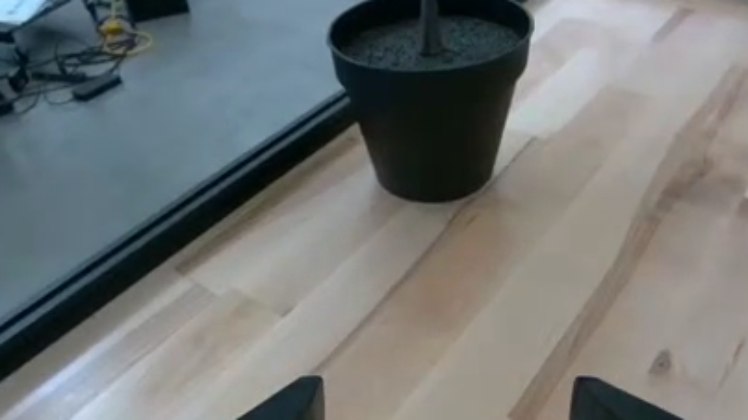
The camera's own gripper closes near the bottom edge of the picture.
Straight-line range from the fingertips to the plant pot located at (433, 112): 10 inches.
